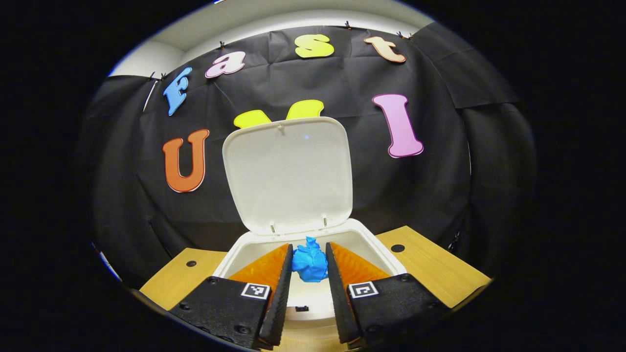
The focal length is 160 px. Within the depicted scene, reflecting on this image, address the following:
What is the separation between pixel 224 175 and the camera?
20.12 inches

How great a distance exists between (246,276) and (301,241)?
6.11 inches

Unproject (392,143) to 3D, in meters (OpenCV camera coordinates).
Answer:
(0.300, -0.154, 0.500)

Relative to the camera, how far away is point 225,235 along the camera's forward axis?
52.2cm

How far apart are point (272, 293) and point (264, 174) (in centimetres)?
17.2

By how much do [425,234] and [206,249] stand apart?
1008mm

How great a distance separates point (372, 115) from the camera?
50.3cm

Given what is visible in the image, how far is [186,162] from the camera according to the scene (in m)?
0.495

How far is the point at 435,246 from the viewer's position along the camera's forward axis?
36.9cm

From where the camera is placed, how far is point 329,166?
0.212 m

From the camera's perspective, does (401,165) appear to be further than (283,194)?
Yes

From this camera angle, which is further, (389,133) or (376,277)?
(389,133)

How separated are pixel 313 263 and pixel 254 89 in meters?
0.660

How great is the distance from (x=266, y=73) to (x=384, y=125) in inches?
21.07

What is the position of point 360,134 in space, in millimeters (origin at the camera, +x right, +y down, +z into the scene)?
(177, -185, 513)

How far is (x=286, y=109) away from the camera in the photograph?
1.663ft

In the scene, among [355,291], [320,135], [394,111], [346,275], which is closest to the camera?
[355,291]

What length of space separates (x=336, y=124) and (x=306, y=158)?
6.7 cm

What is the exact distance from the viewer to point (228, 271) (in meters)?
0.136

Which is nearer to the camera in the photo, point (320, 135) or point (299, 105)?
point (320, 135)

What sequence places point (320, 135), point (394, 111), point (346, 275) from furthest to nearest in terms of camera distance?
point (394, 111), point (320, 135), point (346, 275)

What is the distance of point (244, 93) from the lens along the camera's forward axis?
49.2 cm

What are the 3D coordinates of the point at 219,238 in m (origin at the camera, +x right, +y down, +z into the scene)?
(-0.373, 0.271, 0.523)
